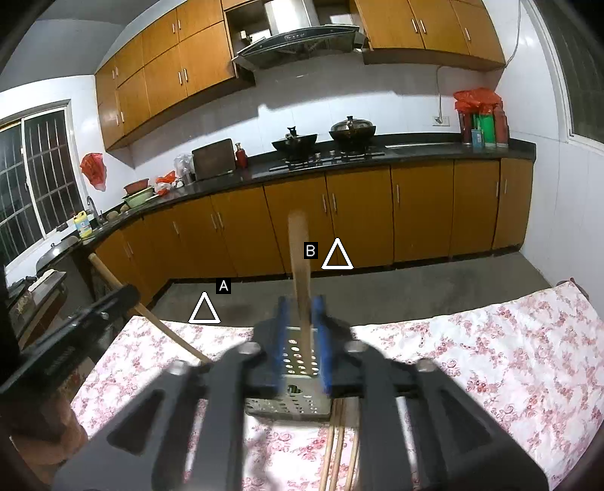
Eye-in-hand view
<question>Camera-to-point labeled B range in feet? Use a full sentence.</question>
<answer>The z-distance from the camera to the point labeled B is 5.1 ft.</answer>
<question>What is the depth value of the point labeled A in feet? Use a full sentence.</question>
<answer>The range from the camera to the point labeled A is 5.3 ft.</answer>
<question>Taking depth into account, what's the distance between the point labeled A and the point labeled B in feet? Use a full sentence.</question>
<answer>Taking depth into account, the point labeled A and the point labeled B are 3.5 ft apart.</answer>
